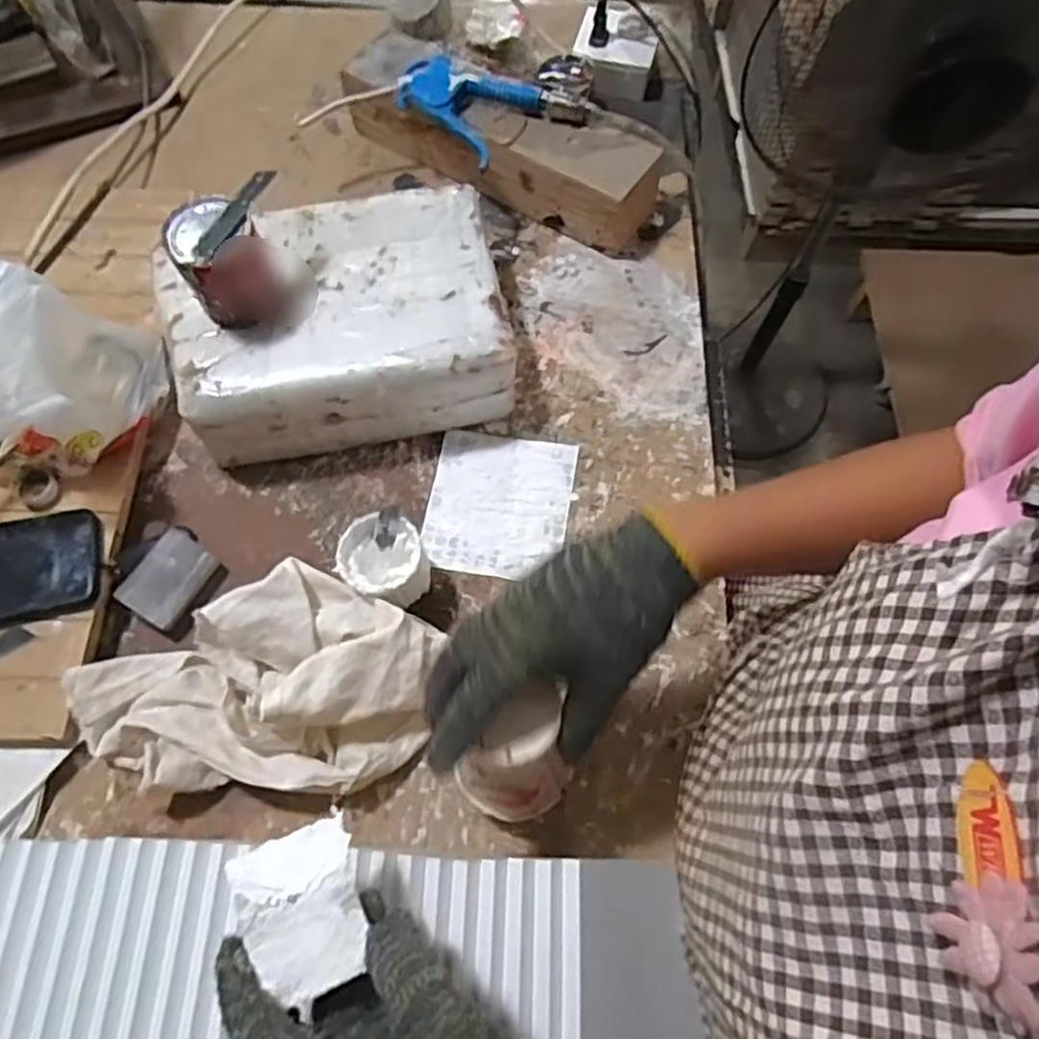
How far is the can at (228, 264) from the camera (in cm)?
56.6
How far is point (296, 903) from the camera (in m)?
0.34
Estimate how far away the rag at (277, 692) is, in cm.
52.2
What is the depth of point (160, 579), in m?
0.57
